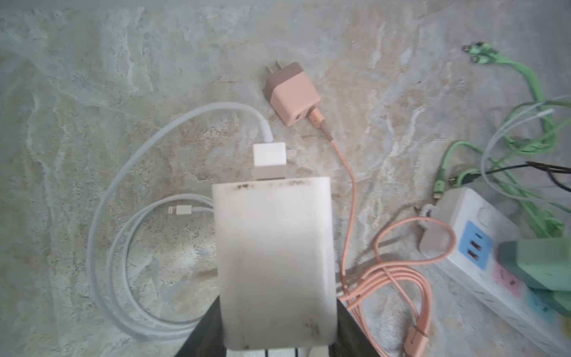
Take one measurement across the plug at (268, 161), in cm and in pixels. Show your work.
Actual size: about 1.3 cm
Edge pixels: (254, 161), (286, 161)
Size in pixels = 286 - 254 = 32 px
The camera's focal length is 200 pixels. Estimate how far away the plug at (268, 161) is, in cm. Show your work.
Depth = focal length * actual size / size in pixels = 200 * 1.3 / 32 = 8.1 cm
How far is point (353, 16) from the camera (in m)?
0.272
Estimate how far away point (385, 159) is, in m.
0.235
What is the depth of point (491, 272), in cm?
19.6
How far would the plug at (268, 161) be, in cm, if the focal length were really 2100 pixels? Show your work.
Depth = focal length * actual size / size in pixels = 2100 * 1.3 / 32 = 85.3 cm
